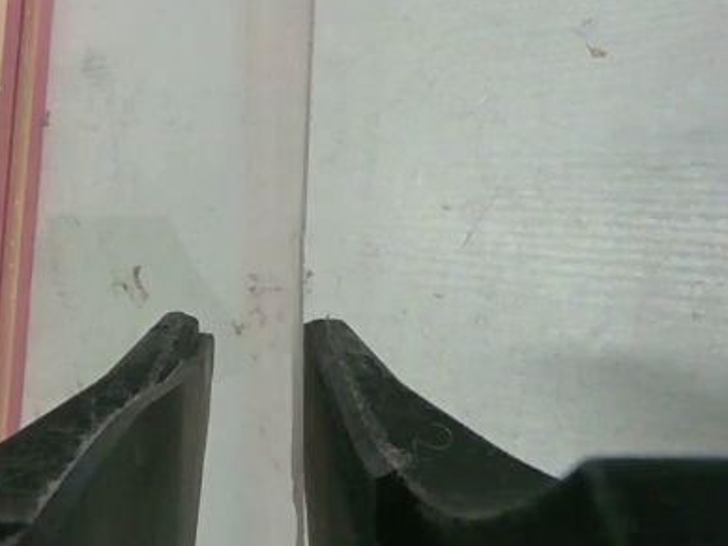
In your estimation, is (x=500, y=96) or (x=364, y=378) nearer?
(x=364, y=378)

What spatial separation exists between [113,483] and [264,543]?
21.2cm

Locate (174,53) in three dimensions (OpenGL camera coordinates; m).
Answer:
(-0.073, 0.085, -0.303)

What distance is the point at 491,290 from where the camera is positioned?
0.766 ft

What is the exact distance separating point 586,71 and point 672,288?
0.061m

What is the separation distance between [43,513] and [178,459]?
0.199 feet

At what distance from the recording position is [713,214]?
0.671 feet

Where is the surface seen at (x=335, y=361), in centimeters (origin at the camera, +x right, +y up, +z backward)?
(-0.4, -1.3, -11.8)

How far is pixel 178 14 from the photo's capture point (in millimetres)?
302

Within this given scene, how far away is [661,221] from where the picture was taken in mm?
211

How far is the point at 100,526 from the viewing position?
6.4 cm

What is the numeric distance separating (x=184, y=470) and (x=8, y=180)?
0.268 metres

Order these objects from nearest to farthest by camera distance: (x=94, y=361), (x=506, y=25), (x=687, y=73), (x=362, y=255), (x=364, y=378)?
1. (x=364, y=378)
2. (x=687, y=73)
3. (x=506, y=25)
4. (x=362, y=255)
5. (x=94, y=361)

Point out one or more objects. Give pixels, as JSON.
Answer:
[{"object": "clear pane", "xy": [171, 124]}]

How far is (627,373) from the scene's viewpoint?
21.4cm

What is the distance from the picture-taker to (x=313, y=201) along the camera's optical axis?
0.874 feet

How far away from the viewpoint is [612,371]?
0.216 meters

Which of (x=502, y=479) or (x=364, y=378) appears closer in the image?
(x=502, y=479)
